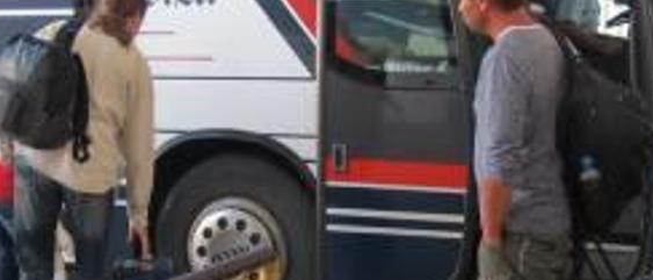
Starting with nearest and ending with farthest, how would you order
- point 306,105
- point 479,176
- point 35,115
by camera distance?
point 479,176 < point 35,115 < point 306,105

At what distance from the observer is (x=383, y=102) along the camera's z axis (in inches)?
254

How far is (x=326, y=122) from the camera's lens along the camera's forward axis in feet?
21.4

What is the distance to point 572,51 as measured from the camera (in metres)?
4.94

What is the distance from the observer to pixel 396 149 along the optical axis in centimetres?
645

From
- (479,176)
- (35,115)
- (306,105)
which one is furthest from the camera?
(306,105)

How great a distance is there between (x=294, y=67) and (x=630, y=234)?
162 cm

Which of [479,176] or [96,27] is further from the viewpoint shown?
[96,27]

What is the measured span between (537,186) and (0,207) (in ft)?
8.19

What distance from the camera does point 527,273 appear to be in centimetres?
462

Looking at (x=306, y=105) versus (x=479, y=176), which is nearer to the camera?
(x=479, y=176)

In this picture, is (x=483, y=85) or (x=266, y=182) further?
(x=266, y=182)

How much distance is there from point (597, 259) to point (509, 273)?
5.84 feet

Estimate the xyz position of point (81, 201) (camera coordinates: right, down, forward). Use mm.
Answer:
(-945, 237, 5729)

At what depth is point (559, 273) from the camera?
4.81 meters

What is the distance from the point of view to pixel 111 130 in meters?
5.75

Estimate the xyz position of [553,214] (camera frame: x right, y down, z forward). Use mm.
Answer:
(698, 229, 4607)

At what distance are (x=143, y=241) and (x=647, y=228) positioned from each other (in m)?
2.07

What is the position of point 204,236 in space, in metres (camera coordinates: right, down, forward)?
(-0.56, 0.44, 6.87)

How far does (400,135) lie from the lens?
21.1 feet

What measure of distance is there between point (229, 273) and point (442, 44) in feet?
11.2

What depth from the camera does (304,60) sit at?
658cm

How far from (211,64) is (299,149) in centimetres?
58
